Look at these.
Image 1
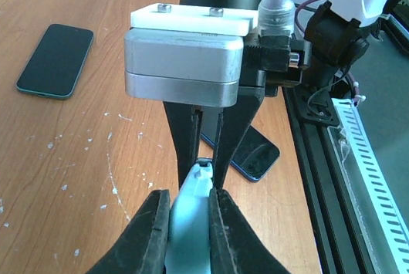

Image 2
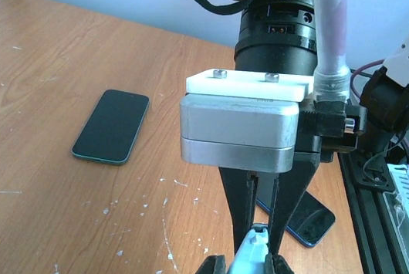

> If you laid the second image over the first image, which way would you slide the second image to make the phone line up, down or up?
up
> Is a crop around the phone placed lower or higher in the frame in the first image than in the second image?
higher
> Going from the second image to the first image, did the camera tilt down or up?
down
